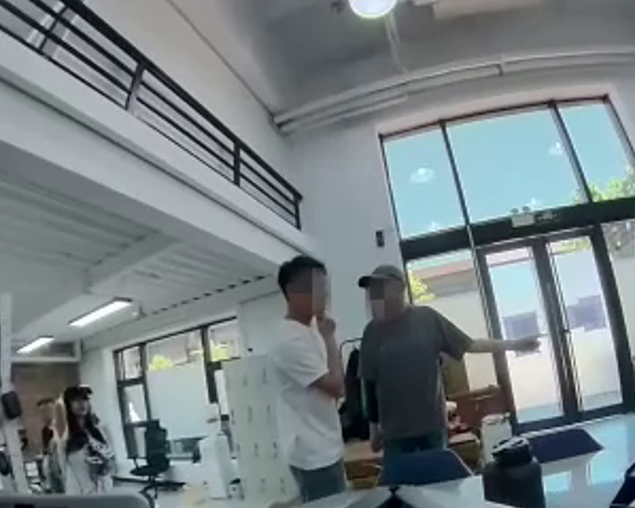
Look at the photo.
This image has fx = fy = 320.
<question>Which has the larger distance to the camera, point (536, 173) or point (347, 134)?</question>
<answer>Of point (536, 173) and point (347, 134), the one farther from the camera is point (347, 134).</answer>
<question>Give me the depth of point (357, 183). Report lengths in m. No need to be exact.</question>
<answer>The range from the camera to point (357, 183) is 4.5 metres.</answer>
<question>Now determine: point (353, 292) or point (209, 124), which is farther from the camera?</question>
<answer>In terms of distance to the camera, between point (353, 292) and point (209, 124) the larger belongs to point (353, 292).</answer>
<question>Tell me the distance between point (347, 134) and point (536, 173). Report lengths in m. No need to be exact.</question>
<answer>The direct distance between point (347, 134) and point (536, 173) works out to 2.7 metres.</answer>
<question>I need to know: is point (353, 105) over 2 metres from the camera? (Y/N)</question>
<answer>Y.</answer>
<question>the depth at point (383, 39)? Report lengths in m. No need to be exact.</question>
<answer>Measured from the camera, point (383, 39) is 4.6 metres away.</answer>
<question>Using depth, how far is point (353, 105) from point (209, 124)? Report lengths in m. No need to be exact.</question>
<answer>Going straight from point (353, 105) to point (209, 124) covers 2.1 metres.</answer>
